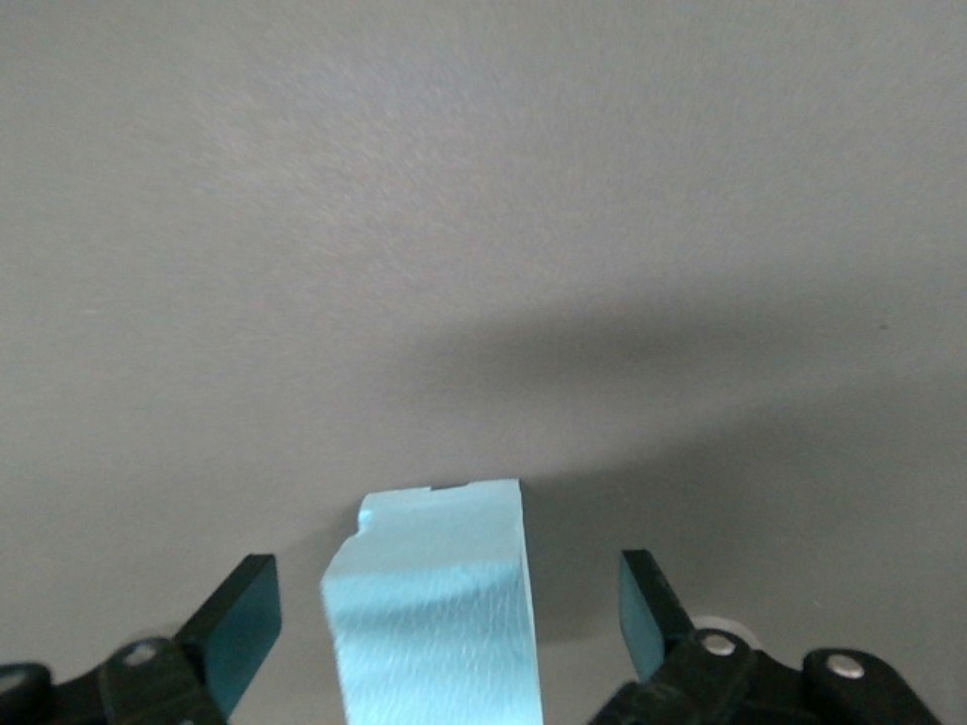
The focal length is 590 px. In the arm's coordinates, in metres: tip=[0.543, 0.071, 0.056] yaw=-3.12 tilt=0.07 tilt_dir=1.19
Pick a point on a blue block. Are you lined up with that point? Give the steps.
Blue block: pixel (438, 604)
Going straight down, the gripper lands at: (451, 590)
Error right in the image ≈ -0.002 m
Error up in the image ≈ 0.000 m
Image right, in the arm's axes = (cos(yaw), sin(yaw)) = (cos(-3.12), sin(-3.12)) = (-1.000, -0.022)
Image up, in the arm's axes = (-sin(yaw), cos(yaw)) = (0.022, -1.000)
Move = error right × image right + error up × image up = -0.002 × (-1.000, -0.022) + 0.000 × (0.022, -1.000) = (0.002, 0.000) m
Goal = tip + move = (0.543, 0.071) + (0.002, 0.000) = (0.545, 0.071) m
Distance to move = √(0.002² + 0.000²) = 0.002 m
Lined up (within 0.02 m)? 0.002 < 0.02, so yes
